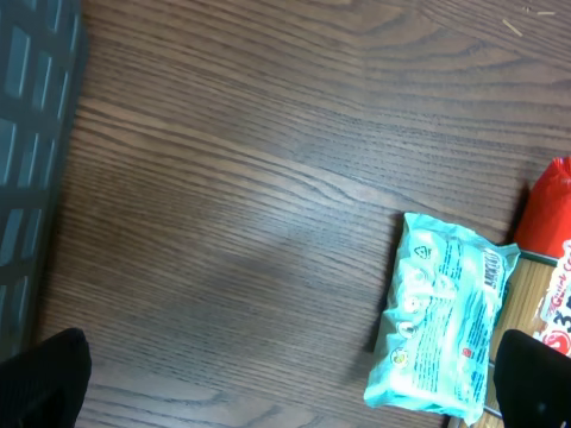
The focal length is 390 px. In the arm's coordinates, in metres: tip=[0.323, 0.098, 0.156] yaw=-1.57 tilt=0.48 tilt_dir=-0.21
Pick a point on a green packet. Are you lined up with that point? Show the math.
Green packet: pixel (453, 269)
Going straight down, the gripper lands at: (259, 267)
Gap right in the picture ≈ 0.125 m
Gap up in the picture ≈ 0.001 m
Picture right, in the arm's axes = (cos(yaw), sin(yaw)) = (cos(-1.57), sin(-1.57)) = (0.001, -1.000)
Picture up, in the arm's axes = (-sin(yaw), cos(yaw)) = (1.000, 0.001)
Move = gap right × picture right + gap up × picture up = 0.125 × (0.001, -1.000) + 0.001 × (1.000, 0.001) = (0.001, -0.125) m
Goal = tip + move = (0.323, 0.098) + (0.001, -0.125) = (0.324, -0.027) m
Length of the move = √(0.001² + (-0.125)²) = 0.125 m
Lined up (within 0.02 m)? 0.125 ≥ 0.02, so no
